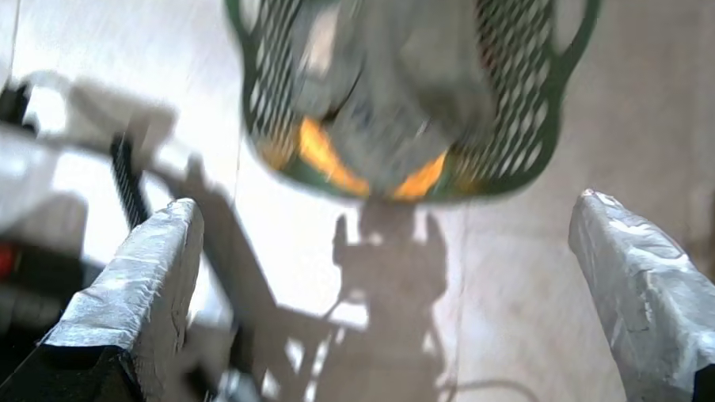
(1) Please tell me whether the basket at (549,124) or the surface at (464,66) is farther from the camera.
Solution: It's the surface at (464,66).
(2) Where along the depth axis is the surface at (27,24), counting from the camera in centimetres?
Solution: Depth: 75.8 centimetres.
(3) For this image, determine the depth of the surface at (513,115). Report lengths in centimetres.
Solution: 56.3 centimetres, roughly.
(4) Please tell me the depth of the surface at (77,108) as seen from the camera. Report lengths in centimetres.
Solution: 74.8 centimetres, roughly.
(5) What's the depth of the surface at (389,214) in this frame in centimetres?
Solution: It's roughly 75.7 centimetres from the lens.
